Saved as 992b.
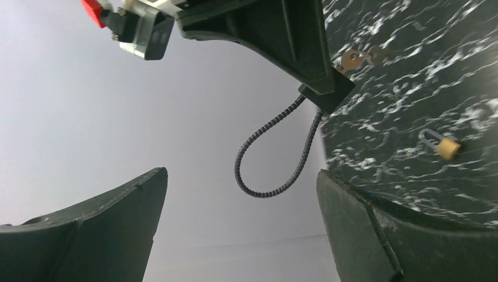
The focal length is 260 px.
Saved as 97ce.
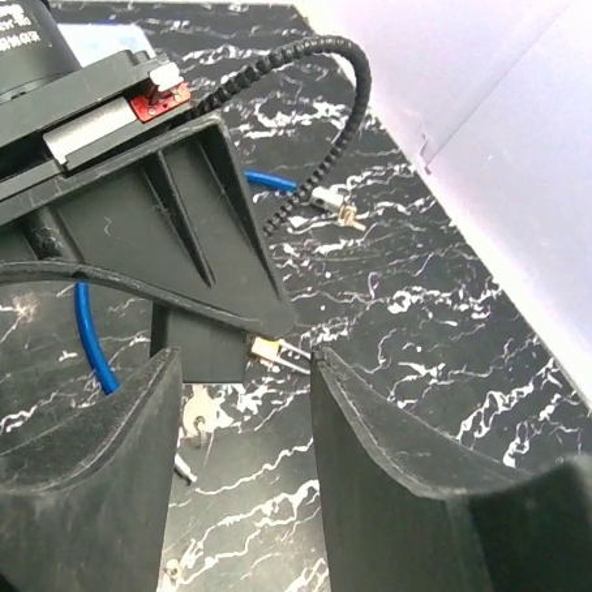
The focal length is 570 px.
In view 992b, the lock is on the right.
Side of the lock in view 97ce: left.
